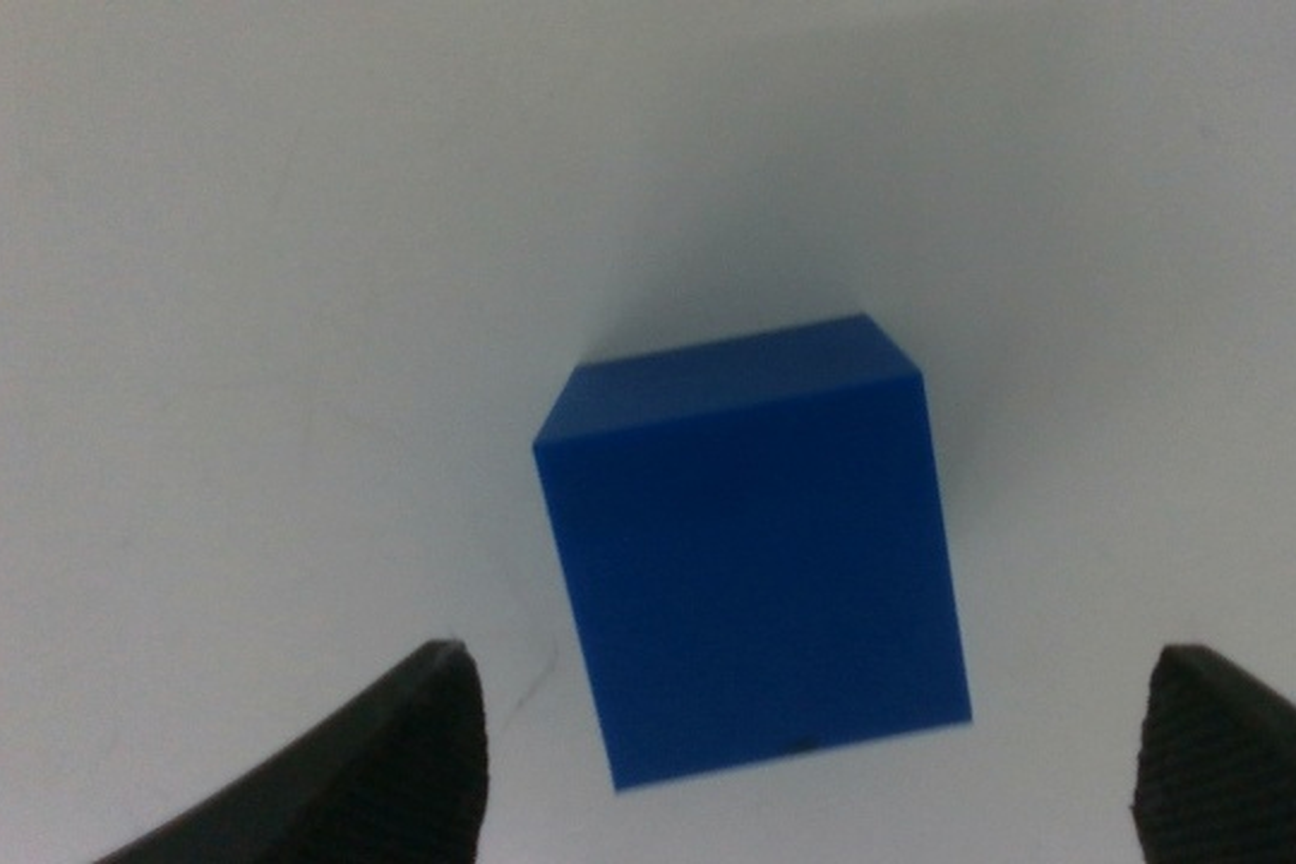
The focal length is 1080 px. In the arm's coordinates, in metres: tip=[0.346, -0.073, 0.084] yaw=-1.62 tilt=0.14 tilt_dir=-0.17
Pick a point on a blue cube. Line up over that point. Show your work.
Blue cube: at (735, 454)
Going straight down, the gripper lands at: (806, 625)
Error right in the picture ≈ -0.009 m
Error up in the picture ≈ 0.024 m
Picture right, in the arm's axes = (cos(yaw), sin(yaw)) = (cos(-1.62), sin(-1.62)) = (-0.049, -0.999)
Picture up, in the arm's axes = (-sin(yaw), cos(yaw)) = (0.999, -0.049)
Move = error right × picture right + error up × picture up = -0.009 × (-0.049, -0.999) + 0.024 × (0.999, -0.049) = (0.024, 0.008) m
Goal = tip + move = (0.346, -0.073) + (0.024, 0.008) = (0.370, -0.065) m
Length of the move = √(0.024² + 0.008²) = 0.025 m
Lined up already (within 0.02 m)? 0.025 ≥ 0.02, so no
